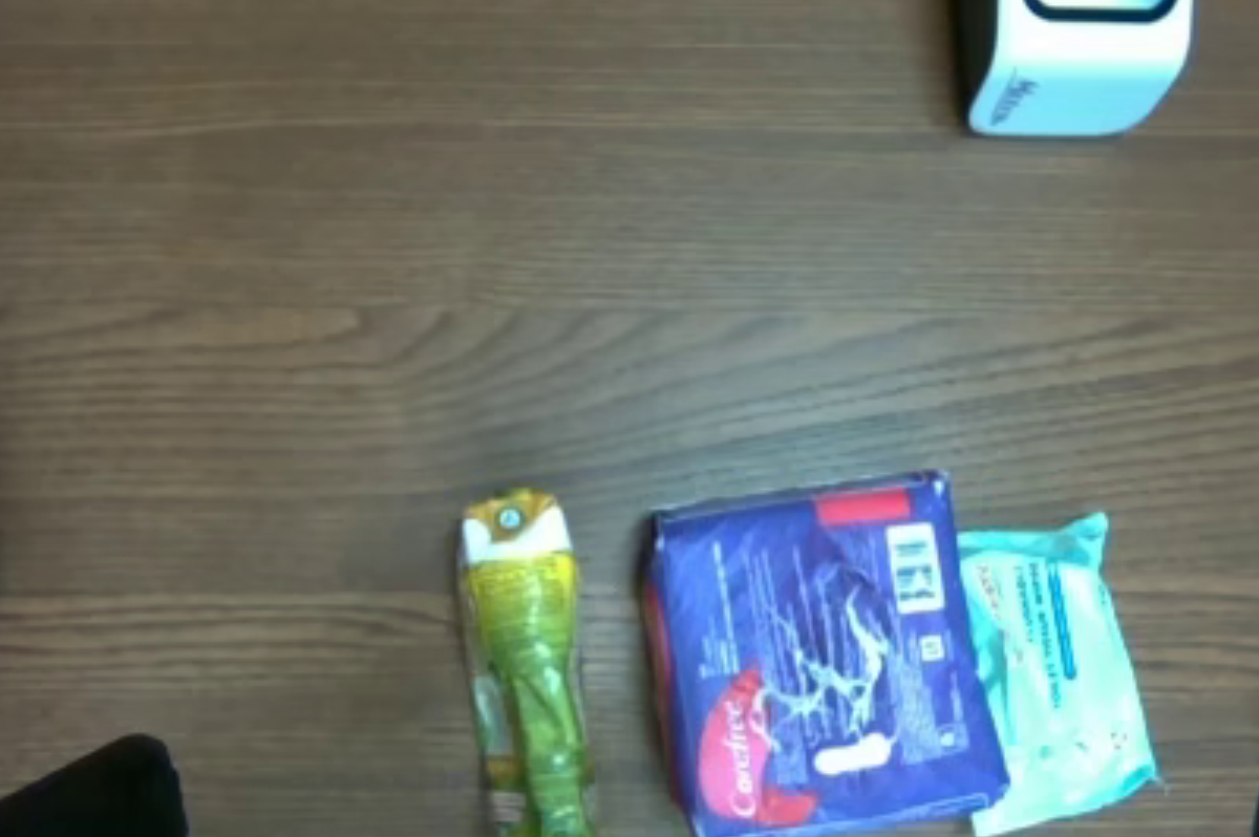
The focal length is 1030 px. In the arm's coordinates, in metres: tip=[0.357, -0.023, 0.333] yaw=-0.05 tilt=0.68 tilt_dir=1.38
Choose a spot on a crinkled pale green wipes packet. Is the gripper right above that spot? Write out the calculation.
Crinkled pale green wipes packet: pixel (1055, 671)
Where the gripper would land: (598, 690)
Offset right in the picture ≈ 0.186 m
Offset up in the picture ≈ 0.009 m
Picture right, in the arm's axes = (cos(yaw), sin(yaw)) = (cos(-0.05), sin(-0.05)) = (0.999, -0.050)
Picture up, in the arm's axes = (-sin(yaw), cos(yaw)) = (0.050, 0.999)
Move = offset right · picture right + offset up · picture up = 0.186 · (0.999, -0.050) + 0.009 · (0.050, 0.999) = (0.186, 0.000) m
New position = tip + move = (0.357, -0.023) + (0.186, 0.000) = (0.543, -0.023) m
Distance to move = √(0.186² + 0.000²) = 0.186 m
Lined up (within 0.02 m)? 0.186 ≥ 0.02, so no
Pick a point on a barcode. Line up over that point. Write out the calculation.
Barcode: pixel (908, 539)
Where the gripper would land: (598, 690)
Offset right in the picture ≈ 0.116 m
Offset up in the picture ≈ 0.059 m
Picture right, in the arm's axes = (cos(yaw), sin(yaw)) = (cos(-0.05), sin(-0.05)) = (0.999, -0.050)
Picture up, in the arm's axes = (-sin(yaw), cos(yaw)) = (0.050, 0.999)
Move = offset right · picture right + offset up · picture up = 0.116 · (0.999, -0.050) + 0.059 · (0.050, 0.999) = (0.119, 0.053) m
New position = tip + move = (0.357, -0.023) + (0.119, 0.053) = (0.476, 0.030) m
Distance to move = √(0.119² + 0.053²) = 0.130 m
Already lined up (within 0.02 m)? 0.130 ≥ 0.02, so no
